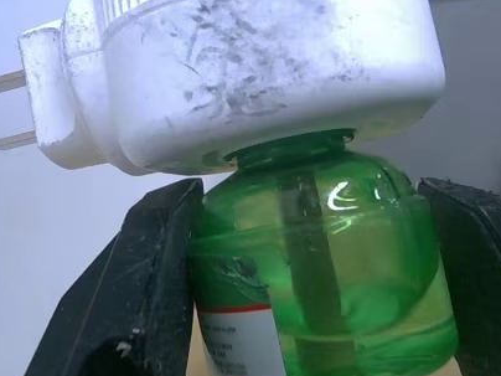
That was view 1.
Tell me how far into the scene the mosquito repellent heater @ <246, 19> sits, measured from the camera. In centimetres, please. It's about 6 cm away.
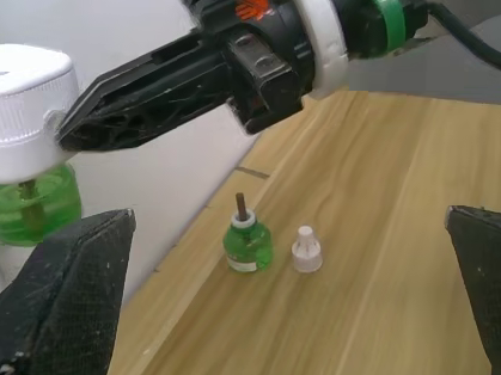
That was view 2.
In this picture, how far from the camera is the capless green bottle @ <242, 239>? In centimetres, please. The depth is 42 cm.
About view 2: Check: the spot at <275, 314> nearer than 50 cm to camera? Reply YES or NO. YES
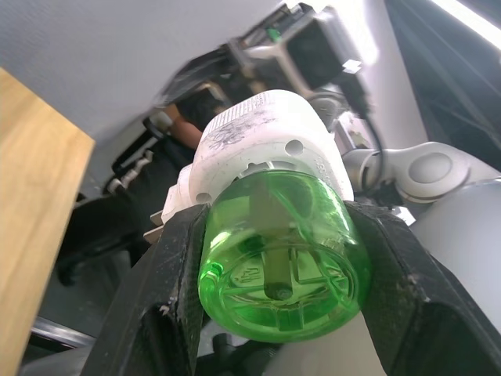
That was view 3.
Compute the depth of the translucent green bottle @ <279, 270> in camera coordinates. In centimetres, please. 7 cm.
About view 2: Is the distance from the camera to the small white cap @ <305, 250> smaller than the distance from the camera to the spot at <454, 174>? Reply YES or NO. YES
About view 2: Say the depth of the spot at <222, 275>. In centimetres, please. I'd estimate 44 cm.
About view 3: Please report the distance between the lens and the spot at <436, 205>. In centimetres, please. Depth: 28 cm.
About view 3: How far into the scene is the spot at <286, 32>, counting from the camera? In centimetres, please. 20 cm from the camera.
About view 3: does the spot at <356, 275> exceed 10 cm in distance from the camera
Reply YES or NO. NO
